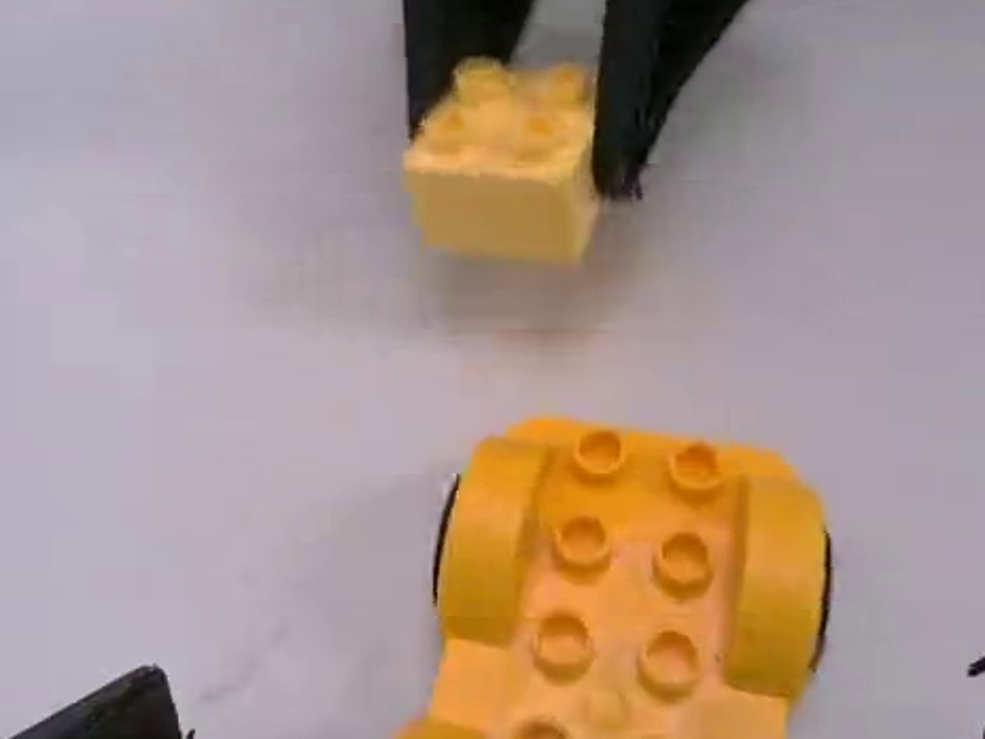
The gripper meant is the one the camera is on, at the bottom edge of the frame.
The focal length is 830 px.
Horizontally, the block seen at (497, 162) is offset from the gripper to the left.
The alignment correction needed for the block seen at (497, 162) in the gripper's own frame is 1.5 centimeters left and 4.6 centimeters up.
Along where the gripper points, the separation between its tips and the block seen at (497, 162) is 8.2 centimeters.
